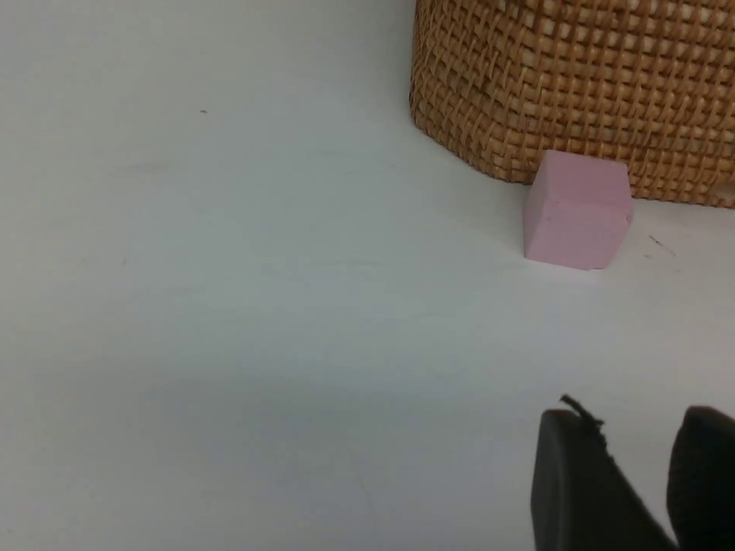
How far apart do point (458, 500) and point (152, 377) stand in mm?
114

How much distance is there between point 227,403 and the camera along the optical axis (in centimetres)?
24.2

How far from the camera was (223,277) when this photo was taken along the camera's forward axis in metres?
0.281

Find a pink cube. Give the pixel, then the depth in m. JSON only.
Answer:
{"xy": [578, 210], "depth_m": 0.283}

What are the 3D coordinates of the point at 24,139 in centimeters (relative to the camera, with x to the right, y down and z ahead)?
(-15.9, -6.3, 32.3)

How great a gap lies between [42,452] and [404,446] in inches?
4.66

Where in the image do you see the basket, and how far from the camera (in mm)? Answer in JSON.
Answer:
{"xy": [635, 76], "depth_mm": 290}

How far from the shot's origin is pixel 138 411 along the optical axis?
23.6cm

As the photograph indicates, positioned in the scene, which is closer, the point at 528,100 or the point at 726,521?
the point at 726,521

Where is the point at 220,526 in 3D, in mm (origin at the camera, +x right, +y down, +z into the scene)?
(-45, 77, 213)

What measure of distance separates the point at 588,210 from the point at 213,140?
17.9 centimetres

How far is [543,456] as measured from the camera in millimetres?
110

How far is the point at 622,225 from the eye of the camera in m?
0.286

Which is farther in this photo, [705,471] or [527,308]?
[527,308]

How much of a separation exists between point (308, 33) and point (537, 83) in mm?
178

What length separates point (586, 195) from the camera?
0.926 feet

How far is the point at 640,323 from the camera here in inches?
11.57

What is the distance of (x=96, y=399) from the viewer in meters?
0.237
